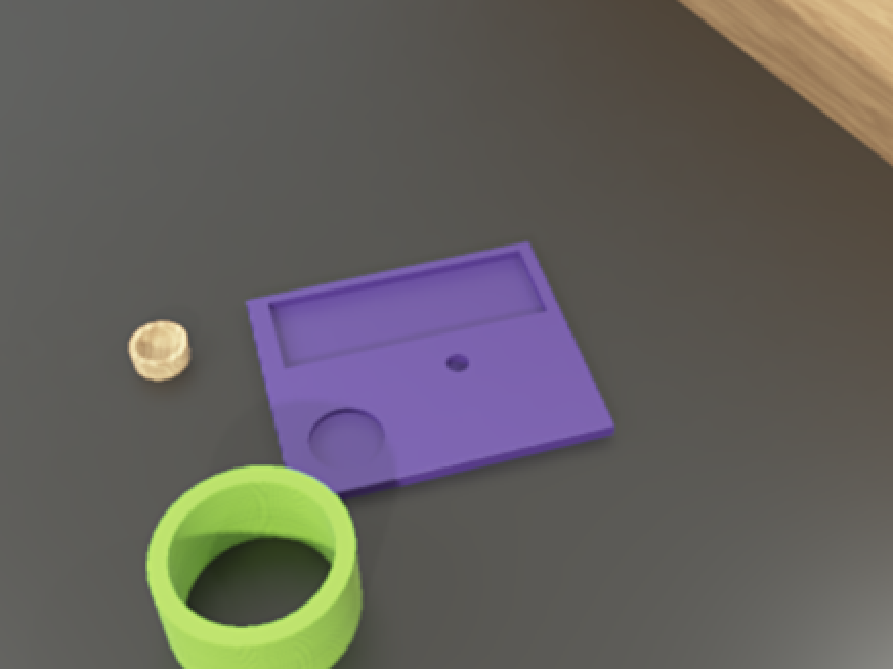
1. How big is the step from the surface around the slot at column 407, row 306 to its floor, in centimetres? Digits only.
0.6
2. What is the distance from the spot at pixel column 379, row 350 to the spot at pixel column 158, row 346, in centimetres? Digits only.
12.6
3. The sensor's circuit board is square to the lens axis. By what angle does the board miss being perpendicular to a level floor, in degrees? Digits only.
49
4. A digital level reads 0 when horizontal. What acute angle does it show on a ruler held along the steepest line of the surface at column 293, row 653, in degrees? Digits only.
90
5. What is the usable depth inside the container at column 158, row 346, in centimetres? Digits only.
1.0
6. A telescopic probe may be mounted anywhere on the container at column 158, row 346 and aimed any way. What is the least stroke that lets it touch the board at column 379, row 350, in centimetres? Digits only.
3.7
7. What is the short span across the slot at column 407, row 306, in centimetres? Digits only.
5.2
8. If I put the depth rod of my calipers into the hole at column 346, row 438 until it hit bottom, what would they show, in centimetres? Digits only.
0.4
